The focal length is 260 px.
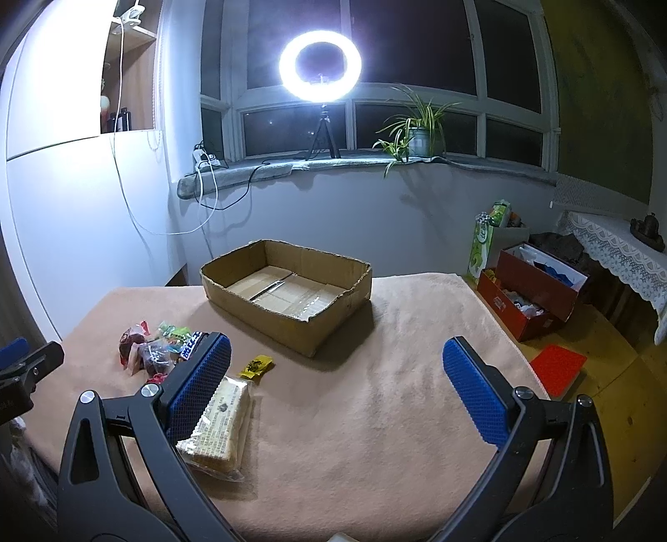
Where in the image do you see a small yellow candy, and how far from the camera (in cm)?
(257, 366), 28.8 cm

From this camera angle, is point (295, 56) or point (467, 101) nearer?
point (295, 56)

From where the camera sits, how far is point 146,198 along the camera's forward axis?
2.067 feet

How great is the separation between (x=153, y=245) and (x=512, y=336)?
3.776 ft

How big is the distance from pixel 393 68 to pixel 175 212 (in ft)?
4.696

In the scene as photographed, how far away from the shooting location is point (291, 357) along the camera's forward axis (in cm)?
31.4

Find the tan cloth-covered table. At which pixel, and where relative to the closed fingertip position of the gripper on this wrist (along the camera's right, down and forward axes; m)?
[396,396], offset (0.066, 0.111, 0.121)

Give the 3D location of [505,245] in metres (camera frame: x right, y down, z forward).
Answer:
(0.606, -0.061, 0.768)

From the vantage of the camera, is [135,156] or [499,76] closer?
[135,156]

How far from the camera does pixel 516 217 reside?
776mm

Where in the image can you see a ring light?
(320,65)

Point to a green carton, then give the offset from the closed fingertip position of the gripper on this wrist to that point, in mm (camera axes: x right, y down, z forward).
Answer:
(484,246), offset (530, -94, 679)

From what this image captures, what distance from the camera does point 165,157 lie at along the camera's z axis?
0.705 metres

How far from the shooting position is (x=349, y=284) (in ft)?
1.417

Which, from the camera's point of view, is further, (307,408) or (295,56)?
(295,56)

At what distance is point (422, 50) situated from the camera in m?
1.141

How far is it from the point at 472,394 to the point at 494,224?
861mm

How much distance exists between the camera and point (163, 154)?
68.9 cm

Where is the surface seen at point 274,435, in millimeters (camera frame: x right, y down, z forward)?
(-61, 173, 210)

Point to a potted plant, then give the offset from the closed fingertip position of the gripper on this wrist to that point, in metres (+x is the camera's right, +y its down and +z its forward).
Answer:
(419, 131), offset (0.261, -0.444, 0.569)

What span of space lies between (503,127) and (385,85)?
88.7 centimetres

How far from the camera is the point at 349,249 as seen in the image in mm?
881

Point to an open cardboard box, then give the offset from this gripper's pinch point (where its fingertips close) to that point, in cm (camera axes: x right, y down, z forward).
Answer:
[288, 292], offset (-8.4, 1.5, 31.5)
